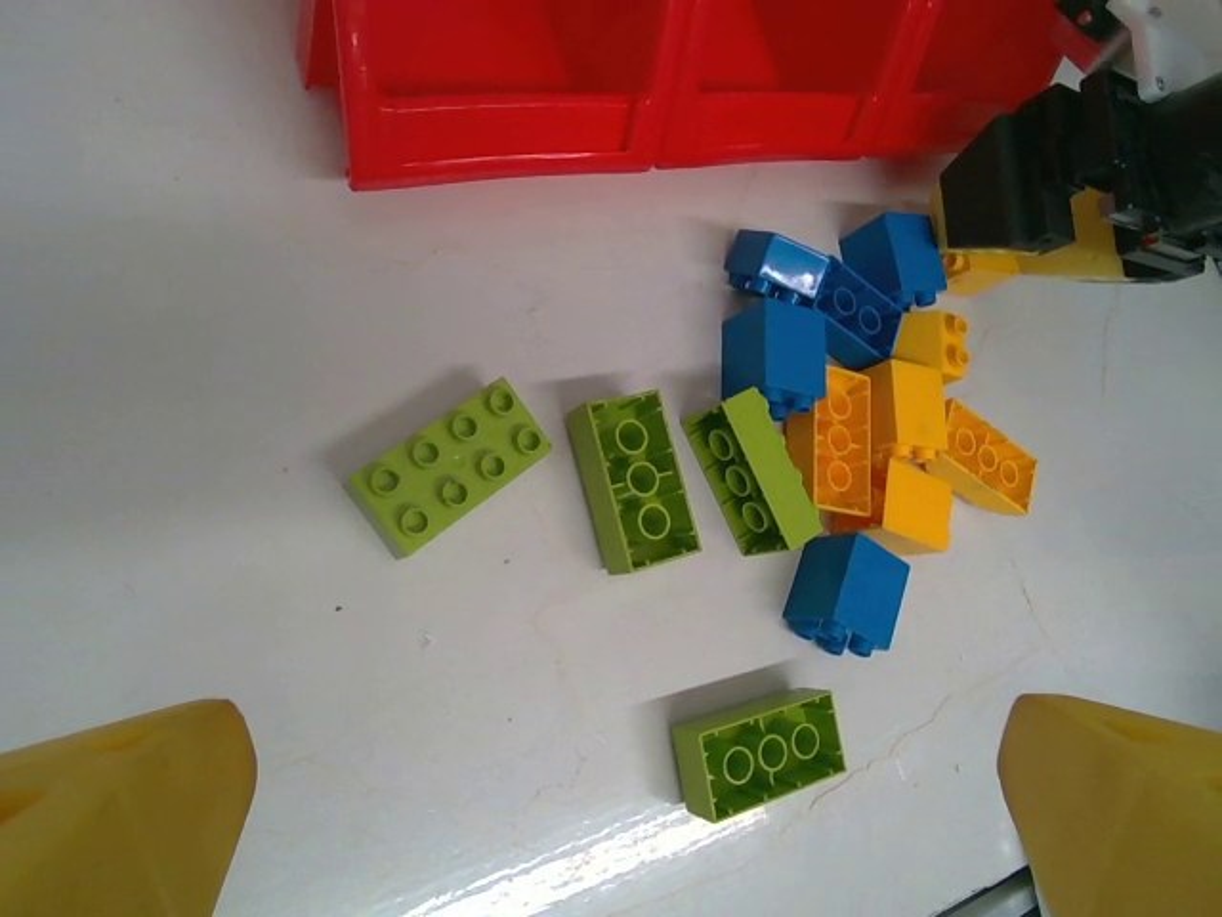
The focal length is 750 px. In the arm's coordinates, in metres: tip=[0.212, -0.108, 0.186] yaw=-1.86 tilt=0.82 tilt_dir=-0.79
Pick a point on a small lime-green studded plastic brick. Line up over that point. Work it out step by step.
Small lime-green studded plastic brick: pixel (464, 457)
Going straight down, the gripper lands at: (384, 683)
Error right in the picture ≈ 0.018 m
Error up in the picture ≈ 0.072 m
Picture right, in the arm's axes = (cos(yaw), sin(yaw)) = (cos(-1.86), sin(-1.86)) = (-0.285, -0.958)
Picture up, in the arm's axes = (-sin(yaw), cos(yaw)) = (0.958, -0.285)
Move = error right × picture right + error up × picture up = 0.018 × (-0.285, -0.958) + 0.072 × (0.958, -0.285) = (0.064, -0.038) m
Target = tip + move = (0.212, -0.108) + (0.064, -0.038) = (0.276, -0.146) m
Distance to move = √(0.064² + (-0.038)²) = 0.074 m
Already lined up (within 0.02 m)? 0.074 ≥ 0.02, so no
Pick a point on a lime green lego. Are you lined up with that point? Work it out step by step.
Lime green lego: pixel (736, 440)
Going straight down, the gripper lands at: (384, 683)
Error right in the picture ≈ 0.123 m
Error up in the picture ≈ 0.088 m
Picture right, in the arm's axes = (cos(yaw), sin(yaw)) = (cos(-1.86), sin(-1.86)) = (-0.285, -0.958)
Picture up, in the arm's axes = (-sin(yaw), cos(yaw)) = (0.958, -0.285)
Move = error right × picture right + error up × picture up = 0.123 × (-0.285, -0.958) + 0.088 × (0.958, -0.285) = (0.049, -0.143) m
Target = tip + move = (0.212, -0.108) + (0.049, -0.143) = (0.261, -0.251) m
Distance to move = √(0.049² + (-0.143)²) = 0.151 m
Lined up (within 0.02 m)? 0.151 ≥ 0.02, so no
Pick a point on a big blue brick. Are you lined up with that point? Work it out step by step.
Big blue brick: pixel (846, 593)
Going straight down, the gripper lands at: (384, 683)
Error right in the picture ≈ 0.169 m
Error up in the picture ≈ 0.029 m
Picture right, in the arm's axes = (cos(yaw), sin(yaw)) = (cos(-1.86), sin(-1.86)) = (-0.285, -0.958)
Picture up, in the arm's axes = (-sin(yaw), cos(yaw)) = (0.958, -0.285)
Move = error right × picture right + error up × picture up = 0.169 × (-0.285, -0.958) + 0.029 × (0.958, -0.285) = (-0.020, -0.170) m
Target = tip + move = (0.212, -0.108) + (-0.020, -0.170) = (0.192, -0.278) m
Distance to move = √((-0.020)² + (-0.170)²) = 0.171 m
Lined up (within 0.02 m)? 0.171 ≥ 0.02, so no
